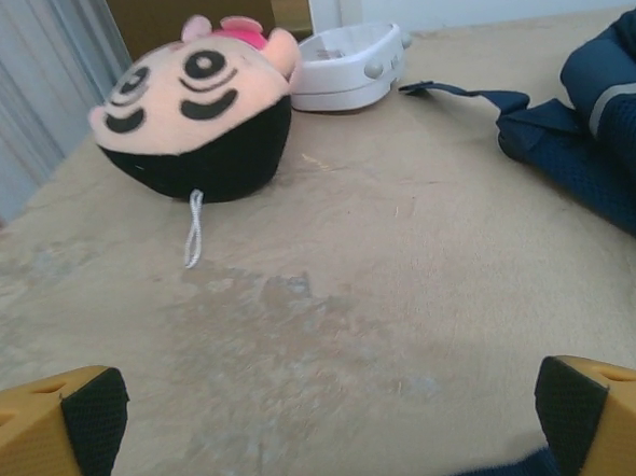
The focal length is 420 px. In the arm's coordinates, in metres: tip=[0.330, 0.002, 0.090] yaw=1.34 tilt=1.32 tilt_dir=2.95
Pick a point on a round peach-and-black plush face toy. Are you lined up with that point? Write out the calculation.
Round peach-and-black plush face toy: pixel (198, 110)
Where the gripper would land if it went straight down: below the image
Offset right in the image ≈ -0.069 m
Offset up in the image ≈ 0.157 m
Image right, in the arm's axes = (cos(yaw), sin(yaw)) = (cos(1.34), sin(1.34)) = (0.229, 0.973)
Image up, in the arm's axes = (-sin(yaw), cos(yaw)) = (-0.973, 0.229)
Move = offset right * image right + offset up * image up = -0.069 * (0.229, 0.973) + 0.157 * (-0.973, 0.229) = (-0.169, -0.031) m
Goal = tip + move = (0.330, 0.002) + (-0.169, -0.031) = (0.161, -0.029) m
Distance to move = sqrt((-0.169)^2 + (-0.031)^2) = 0.172 m
Lined up (within 0.02 m)? 0.172 >= 0.02, so no
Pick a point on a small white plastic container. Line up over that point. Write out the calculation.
Small white plastic container: pixel (348, 61)
Where the gripper would land if it went straight down: below the image
Offset right in the image ≈ 0.012 m
Offset up in the image ≈ 0.259 m
Image right, in the arm's axes = (cos(yaw), sin(yaw)) = (cos(1.34), sin(1.34)) = (0.229, 0.973)
Image up, in the arm's axes = (-sin(yaw), cos(yaw)) = (-0.973, 0.229)
Move = offset right * image right + offset up * image up = 0.012 * (0.229, 0.973) + 0.259 * (-0.973, 0.229) = (-0.249, 0.071) m
Goal = tip + move = (0.330, 0.002) + (-0.249, 0.071) = (0.081, 0.073) m
Distance to move = sqrt((-0.249)^2 + 0.071^2) = 0.259 m
Already lined up (within 0.02 m)? 0.259 >= 0.02, so no
